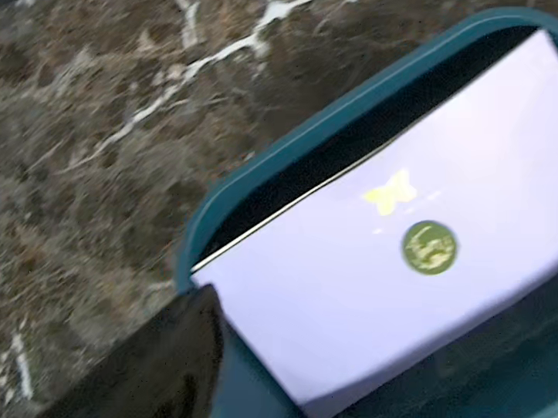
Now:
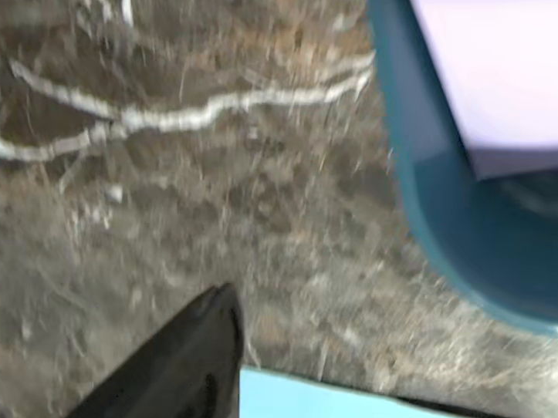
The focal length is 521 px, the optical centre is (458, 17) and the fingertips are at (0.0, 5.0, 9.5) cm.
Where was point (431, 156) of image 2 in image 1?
out of view
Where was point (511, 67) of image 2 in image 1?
[307, 334]
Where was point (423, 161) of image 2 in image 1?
out of view
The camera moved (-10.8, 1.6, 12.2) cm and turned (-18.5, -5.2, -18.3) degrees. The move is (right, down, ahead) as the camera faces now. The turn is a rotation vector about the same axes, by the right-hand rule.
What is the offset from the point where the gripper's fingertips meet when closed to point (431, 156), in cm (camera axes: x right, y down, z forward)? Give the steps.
In image 1: out of view, so can't triangulate
Depth ~ 19.5 cm
Right of the camera ~ -1.0 cm
Down from the camera ~ 4.9 cm
Offset = (right, down, depth) - fingertips = (-1.0, 4.9, 19.5) - (0.0, 5.0, 9.5) = (-1.0, -0.1, 10.0) cm
Between the fingers? no
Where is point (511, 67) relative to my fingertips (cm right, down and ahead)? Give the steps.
In image 1: (307, 334)
Lens distortion: small
With the camera's turn undone = (307, 334) rotated by (18.5, 5.2, 18.3) degrees = (316, 88)
Disparity in x = 316 - 511 = -195 px
Pixels from centre = 316 - 458 = -142 px
Depth = (focal length * move right - pixels from centre * move ahead) / disparity = (521 * (-10.8) - (-142) * 12.2) / (-195) = (-5626.8 - (-1732.4)) / (-195) = -3894.4 / (-195) = 20.0 cm
Right of the camera = (x - centre x) * depth / focal length = (511 - 458) * 20.0 / 521 = 2.0 cm
Down from the camera = (y - centre y) * depth / focal length = (67 - 17) * 20.0 / 521 = 1.9 cm
Offset = (right, down, depth) - fingertips = (2.0, 1.9, 20.0) - (0.0, 5.0, 9.5) = (2.0, -3.1, 10.5) cm
Between the fingers? no
